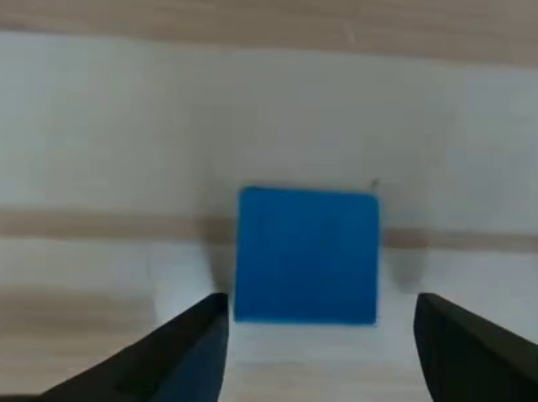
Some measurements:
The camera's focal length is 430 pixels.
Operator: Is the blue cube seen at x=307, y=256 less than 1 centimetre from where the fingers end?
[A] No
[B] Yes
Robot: A
